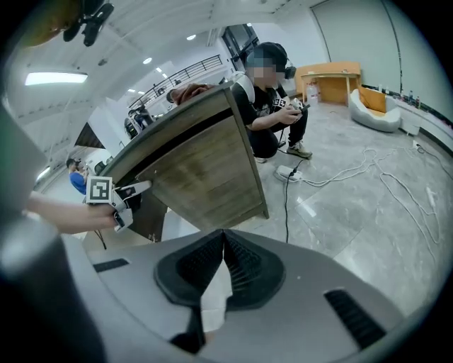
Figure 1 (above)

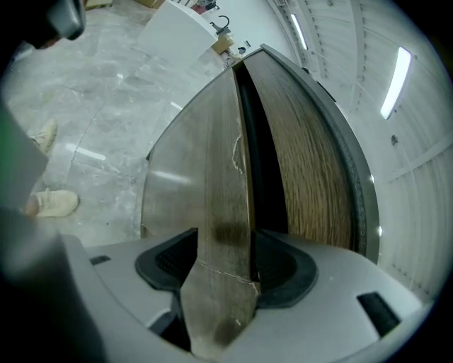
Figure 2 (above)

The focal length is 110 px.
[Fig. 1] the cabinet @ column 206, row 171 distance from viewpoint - 356 millimeters.
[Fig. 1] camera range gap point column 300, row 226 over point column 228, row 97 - 286 millimeters.
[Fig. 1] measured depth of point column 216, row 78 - 5115 millimeters.
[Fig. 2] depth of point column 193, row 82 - 1122 millimeters.
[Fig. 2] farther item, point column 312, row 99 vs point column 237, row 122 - Point column 237, row 122.
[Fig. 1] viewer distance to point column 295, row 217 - 583 millimeters.
